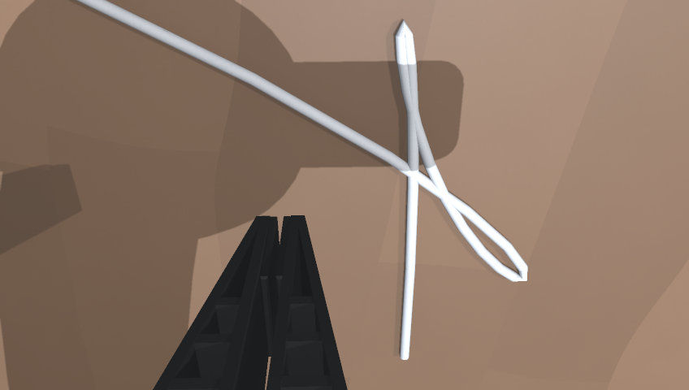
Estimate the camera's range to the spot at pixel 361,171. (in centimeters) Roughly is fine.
19 centimeters.
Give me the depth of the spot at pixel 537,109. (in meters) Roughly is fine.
0.18 meters.
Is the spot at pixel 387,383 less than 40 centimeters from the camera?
Yes.
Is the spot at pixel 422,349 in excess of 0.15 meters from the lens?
Yes.
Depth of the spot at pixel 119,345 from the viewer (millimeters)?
224 millimeters.
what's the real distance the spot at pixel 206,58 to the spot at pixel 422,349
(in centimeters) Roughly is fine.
14 centimeters.
